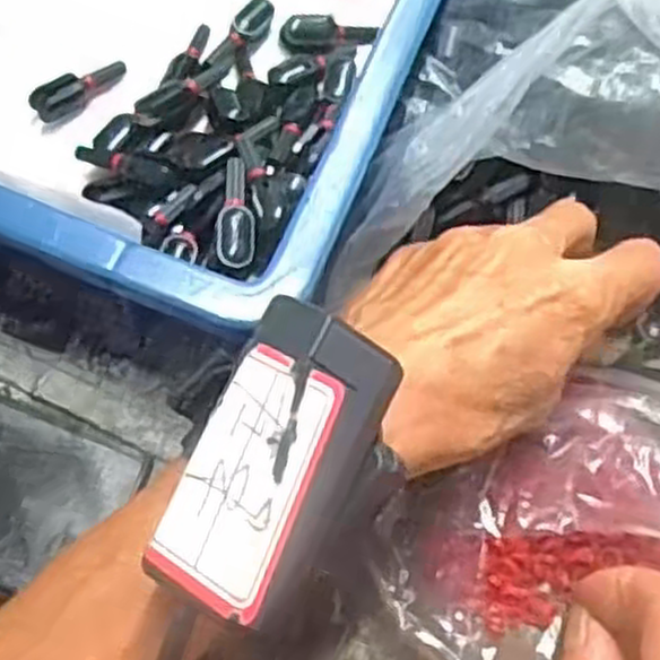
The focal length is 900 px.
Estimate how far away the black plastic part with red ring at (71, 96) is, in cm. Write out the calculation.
Endpoints: (33, 111), (127, 67)
Actual span ≈ 4.2 cm
Span in the image = √((127 − 33)² + (111 − 67)²) = 104 px
Distance from the camera = focal length × actual span ÷ span in the image = 900 × 4.2 ÷ 104 = 36.3 cm
